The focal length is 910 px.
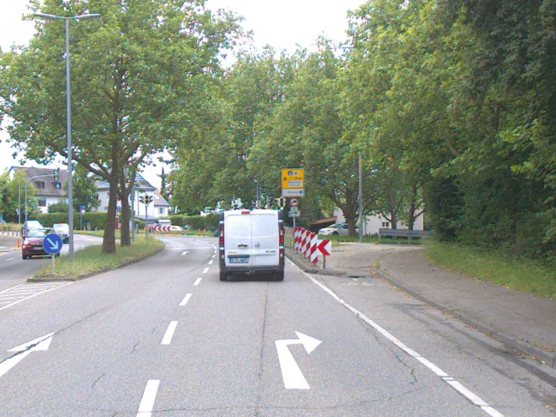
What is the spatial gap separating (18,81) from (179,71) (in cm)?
679

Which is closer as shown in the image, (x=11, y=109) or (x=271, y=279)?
(x=271, y=279)

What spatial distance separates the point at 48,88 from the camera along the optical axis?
1500 inches

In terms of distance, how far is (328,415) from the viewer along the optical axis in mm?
7632

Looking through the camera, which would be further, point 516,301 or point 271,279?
point 271,279

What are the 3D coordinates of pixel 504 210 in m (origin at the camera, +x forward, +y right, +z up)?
(32.31, 7.96, -0.07)

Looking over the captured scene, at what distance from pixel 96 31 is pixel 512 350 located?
2987 cm

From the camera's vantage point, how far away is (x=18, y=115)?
121 ft

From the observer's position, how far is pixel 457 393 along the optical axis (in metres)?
8.68

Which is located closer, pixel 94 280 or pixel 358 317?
pixel 358 317

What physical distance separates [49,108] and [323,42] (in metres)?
44.0

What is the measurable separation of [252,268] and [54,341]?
40.9ft

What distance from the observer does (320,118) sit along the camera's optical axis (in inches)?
3000

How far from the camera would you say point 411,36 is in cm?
2201

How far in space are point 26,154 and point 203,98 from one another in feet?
35.9

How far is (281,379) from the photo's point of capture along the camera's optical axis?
9.33 metres

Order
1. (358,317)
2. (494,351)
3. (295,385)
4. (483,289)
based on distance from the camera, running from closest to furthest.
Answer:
(295,385) < (494,351) < (358,317) < (483,289)

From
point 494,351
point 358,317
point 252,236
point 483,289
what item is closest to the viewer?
point 494,351

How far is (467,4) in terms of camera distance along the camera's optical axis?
12.0 m

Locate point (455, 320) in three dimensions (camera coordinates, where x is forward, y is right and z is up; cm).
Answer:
(1569, 304, -183)

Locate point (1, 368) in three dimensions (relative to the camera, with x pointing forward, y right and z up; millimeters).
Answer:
(10059, -3082, -1703)

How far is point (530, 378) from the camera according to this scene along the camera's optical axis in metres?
9.70

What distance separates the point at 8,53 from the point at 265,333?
3070 centimetres
